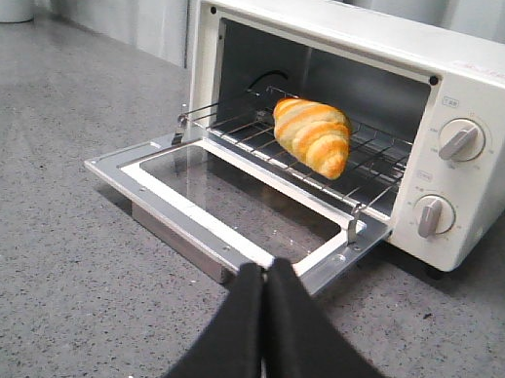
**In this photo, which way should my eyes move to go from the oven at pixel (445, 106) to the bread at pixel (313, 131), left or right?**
left

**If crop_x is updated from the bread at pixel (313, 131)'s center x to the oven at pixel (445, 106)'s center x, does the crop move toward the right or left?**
right

